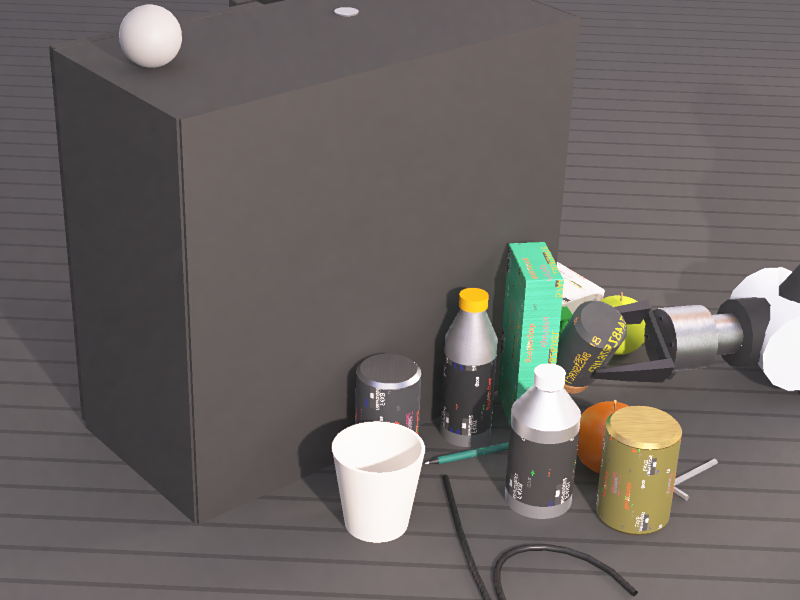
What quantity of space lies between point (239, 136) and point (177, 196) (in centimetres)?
7.6

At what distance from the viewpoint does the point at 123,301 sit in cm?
143.2

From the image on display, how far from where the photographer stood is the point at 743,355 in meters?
1.652

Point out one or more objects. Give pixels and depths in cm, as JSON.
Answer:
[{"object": "bottle", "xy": [469, 373], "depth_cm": 154.2}, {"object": "jar", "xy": [589, 342], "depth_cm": 154.6}]

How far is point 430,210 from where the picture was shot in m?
1.496

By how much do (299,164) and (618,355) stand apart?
1.885ft

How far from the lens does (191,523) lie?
145.6 centimetres

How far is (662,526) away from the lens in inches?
57.64

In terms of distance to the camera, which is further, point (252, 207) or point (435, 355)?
point (435, 355)

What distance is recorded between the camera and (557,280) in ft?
4.982

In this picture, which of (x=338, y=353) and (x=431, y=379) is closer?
(x=338, y=353)

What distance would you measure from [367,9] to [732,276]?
0.693 meters

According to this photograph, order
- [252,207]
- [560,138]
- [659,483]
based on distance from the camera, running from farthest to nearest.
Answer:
[560,138]
[659,483]
[252,207]

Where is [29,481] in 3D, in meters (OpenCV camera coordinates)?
(-0.379, 0.186, 1.509)

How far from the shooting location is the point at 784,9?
298.5cm

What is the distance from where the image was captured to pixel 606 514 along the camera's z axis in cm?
146.3

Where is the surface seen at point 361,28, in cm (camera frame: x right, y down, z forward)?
(-3.8, -27.1, 147.3)

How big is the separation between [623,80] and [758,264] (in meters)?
0.702
